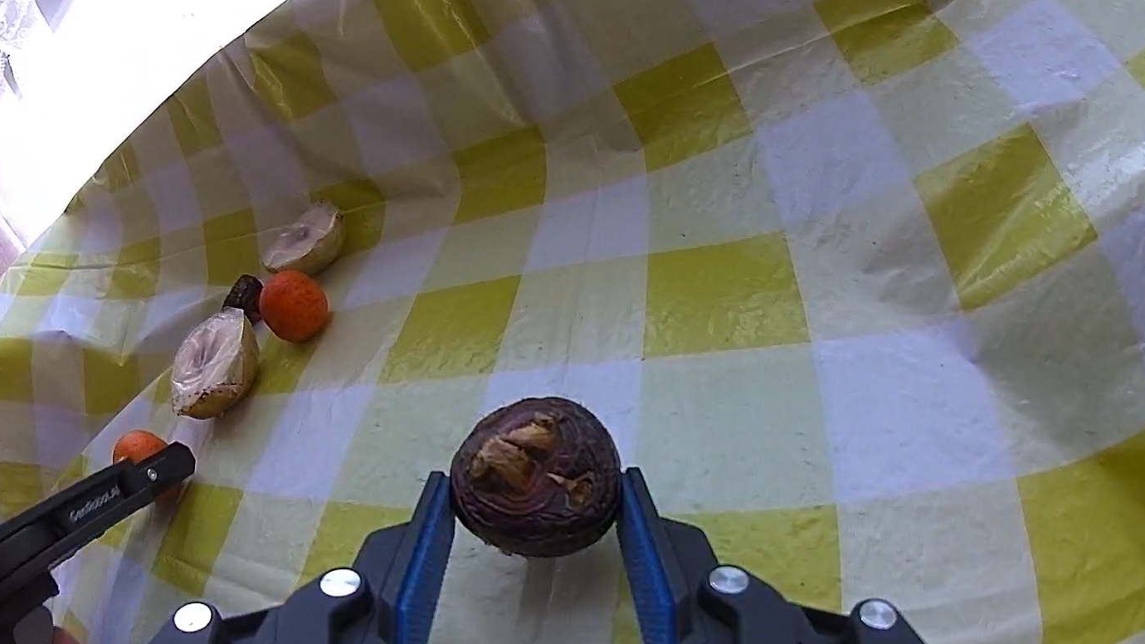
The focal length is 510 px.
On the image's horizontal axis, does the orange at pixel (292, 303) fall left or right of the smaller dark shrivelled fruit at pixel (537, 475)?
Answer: left
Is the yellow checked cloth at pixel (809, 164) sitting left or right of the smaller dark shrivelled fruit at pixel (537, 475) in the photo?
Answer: right
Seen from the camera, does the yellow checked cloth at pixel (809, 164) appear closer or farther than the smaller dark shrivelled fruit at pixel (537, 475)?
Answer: farther
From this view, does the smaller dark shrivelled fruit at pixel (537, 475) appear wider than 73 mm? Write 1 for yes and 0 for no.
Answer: 0
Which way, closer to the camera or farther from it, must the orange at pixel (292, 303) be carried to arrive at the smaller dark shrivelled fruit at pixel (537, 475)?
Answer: closer
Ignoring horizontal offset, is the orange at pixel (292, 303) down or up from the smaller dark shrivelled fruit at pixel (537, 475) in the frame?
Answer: up
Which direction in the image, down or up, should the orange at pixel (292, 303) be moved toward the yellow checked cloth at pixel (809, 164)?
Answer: up
